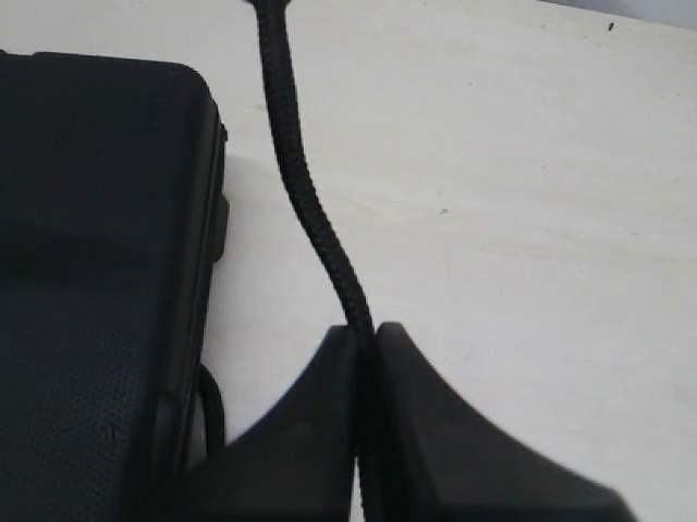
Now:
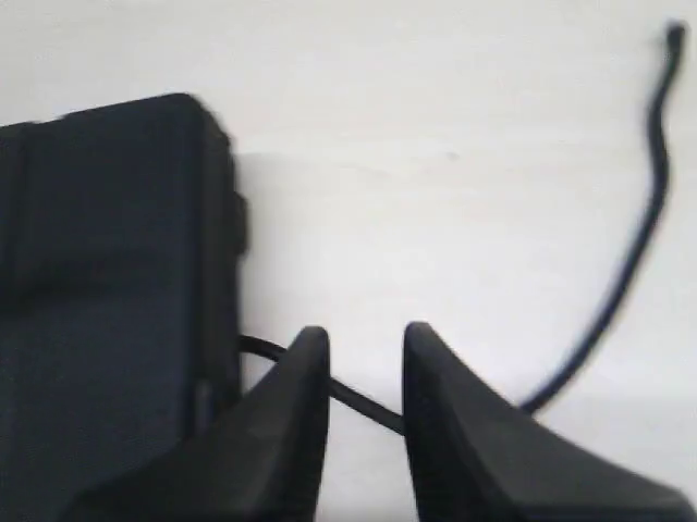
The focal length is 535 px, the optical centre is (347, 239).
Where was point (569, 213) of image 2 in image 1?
[537, 282]
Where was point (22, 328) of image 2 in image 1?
out of view
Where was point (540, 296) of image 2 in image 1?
[500, 361]
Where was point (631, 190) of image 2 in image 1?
[598, 271]
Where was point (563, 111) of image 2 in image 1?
[542, 181]
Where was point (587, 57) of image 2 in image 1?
[570, 135]
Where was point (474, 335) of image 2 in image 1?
hidden
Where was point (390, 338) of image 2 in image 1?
hidden
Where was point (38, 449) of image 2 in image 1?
out of view
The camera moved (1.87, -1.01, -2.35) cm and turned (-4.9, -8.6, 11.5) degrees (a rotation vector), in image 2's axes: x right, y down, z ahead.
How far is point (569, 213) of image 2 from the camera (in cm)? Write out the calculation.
In image 1: (537, 282)
Lens distortion: small
Corrected for the turn = (537, 282) rotated by (4.9, 8.6, -11.5) degrees = (633, 188)
Disparity in x = 633 - 569 = 64 px
Pixels from centre = 633 - 347 = 286 px
Depth = (focal length * move right - pixels from centre * move ahead) / disparity = (535 * 1.87 - 286 * (-2.35)) / 64 = (1000.45 - (-672.1)) / 64 = 1672.55 / 64 = 26.1 cm
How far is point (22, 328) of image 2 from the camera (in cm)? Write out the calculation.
In image 1: out of view, so can't triangulate
Depth by eye: about 19.7 cm
